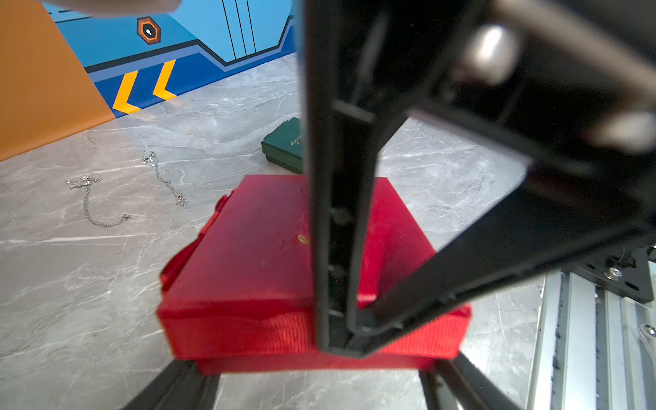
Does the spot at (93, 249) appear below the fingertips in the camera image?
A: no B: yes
A
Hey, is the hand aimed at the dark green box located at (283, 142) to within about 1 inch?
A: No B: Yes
A
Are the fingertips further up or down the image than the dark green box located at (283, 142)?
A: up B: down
B
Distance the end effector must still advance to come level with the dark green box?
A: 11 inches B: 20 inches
A
